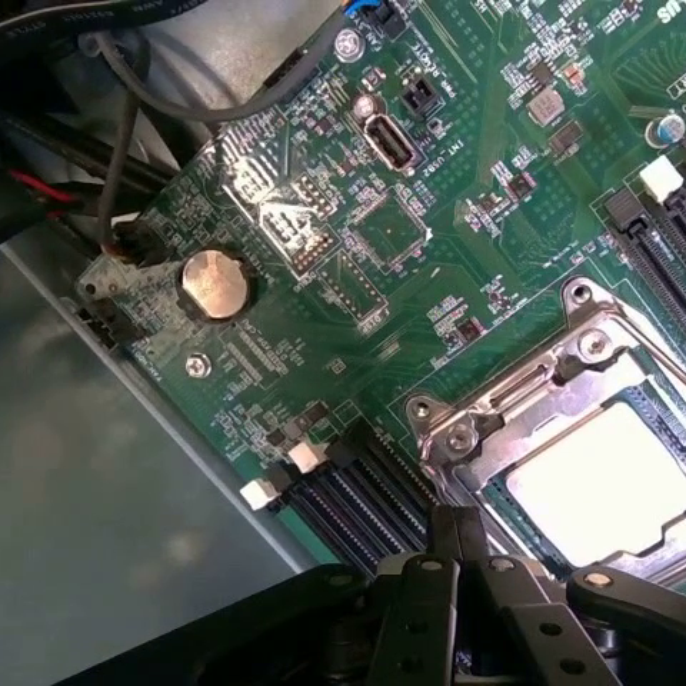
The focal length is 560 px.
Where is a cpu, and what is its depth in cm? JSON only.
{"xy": [606, 479], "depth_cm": 15.9}
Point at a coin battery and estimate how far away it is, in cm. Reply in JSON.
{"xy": [216, 283], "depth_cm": 16.2}
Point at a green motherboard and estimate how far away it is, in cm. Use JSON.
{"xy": [383, 215], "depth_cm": 15.5}
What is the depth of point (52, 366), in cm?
16.9
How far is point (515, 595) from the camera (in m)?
0.095
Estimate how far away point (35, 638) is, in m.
0.204
